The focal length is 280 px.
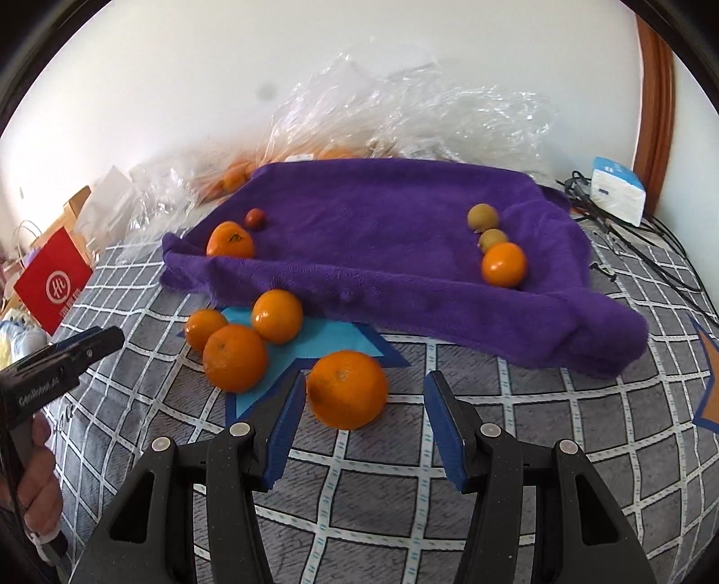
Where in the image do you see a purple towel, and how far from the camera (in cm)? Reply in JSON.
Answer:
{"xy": [382, 234], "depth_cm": 23.6}

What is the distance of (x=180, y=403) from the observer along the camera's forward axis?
0.144 meters

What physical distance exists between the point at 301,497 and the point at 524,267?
0.615 feet

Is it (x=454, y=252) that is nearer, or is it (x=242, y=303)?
(x=242, y=303)

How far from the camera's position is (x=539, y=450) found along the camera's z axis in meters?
0.065

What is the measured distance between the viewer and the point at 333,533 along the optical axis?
0.093 m

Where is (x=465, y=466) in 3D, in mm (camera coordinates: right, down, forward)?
(28, 44, 64)

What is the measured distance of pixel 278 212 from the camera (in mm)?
290

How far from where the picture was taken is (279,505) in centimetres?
10.3

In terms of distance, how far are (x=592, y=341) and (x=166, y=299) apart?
333 mm

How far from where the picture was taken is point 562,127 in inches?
12.09

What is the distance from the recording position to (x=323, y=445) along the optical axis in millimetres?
126

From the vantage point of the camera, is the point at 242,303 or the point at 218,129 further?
the point at 218,129

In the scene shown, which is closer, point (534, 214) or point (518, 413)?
point (518, 413)

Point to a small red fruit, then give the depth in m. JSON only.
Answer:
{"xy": [255, 218], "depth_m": 0.259}

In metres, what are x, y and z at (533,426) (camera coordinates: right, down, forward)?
(0.088, 0.063, 0.115)

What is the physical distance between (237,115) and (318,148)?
22.6 cm

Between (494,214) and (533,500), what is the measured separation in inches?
8.43

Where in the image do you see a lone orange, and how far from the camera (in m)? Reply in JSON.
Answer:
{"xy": [348, 389], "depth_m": 0.120}

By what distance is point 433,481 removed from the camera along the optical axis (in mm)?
107
